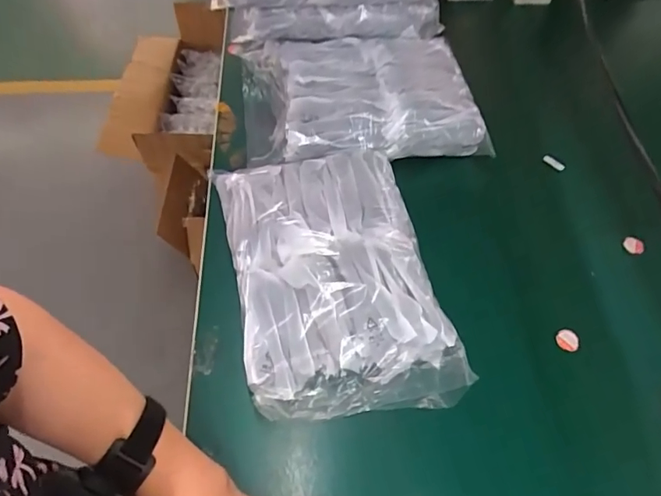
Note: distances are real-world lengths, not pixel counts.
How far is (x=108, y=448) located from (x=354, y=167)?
0.395 m

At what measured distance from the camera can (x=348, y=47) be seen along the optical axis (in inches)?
27.54

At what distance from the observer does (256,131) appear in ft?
2.273

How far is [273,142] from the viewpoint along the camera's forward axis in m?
0.643

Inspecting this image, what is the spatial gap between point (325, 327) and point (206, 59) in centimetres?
138.2

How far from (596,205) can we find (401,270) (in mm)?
317

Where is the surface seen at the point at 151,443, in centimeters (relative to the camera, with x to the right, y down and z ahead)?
(-13.7, 14.9, 37.2)

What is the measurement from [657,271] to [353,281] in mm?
387

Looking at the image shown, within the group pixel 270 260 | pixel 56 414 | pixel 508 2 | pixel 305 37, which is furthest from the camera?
pixel 508 2

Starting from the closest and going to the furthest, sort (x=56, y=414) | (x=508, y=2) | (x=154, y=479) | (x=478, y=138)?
1. (x=56, y=414)
2. (x=154, y=479)
3. (x=478, y=138)
4. (x=508, y=2)

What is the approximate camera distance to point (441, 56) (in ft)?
2.253

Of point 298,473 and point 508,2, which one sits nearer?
point 298,473

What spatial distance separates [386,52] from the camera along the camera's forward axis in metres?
0.682

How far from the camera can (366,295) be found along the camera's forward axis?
0.482 meters

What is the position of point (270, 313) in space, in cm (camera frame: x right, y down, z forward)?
(-6.2, 6.6, 49.6)

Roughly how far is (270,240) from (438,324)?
0.646 ft

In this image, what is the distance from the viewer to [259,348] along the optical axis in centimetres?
48.5

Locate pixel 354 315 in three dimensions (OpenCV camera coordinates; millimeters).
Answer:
(23, 66, 476)

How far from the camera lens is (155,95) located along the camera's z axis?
1308 millimetres

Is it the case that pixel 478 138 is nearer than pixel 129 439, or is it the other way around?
pixel 129 439

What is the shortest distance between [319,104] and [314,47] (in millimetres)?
113

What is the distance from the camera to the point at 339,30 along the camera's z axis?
717 millimetres

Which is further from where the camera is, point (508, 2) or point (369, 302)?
point (508, 2)
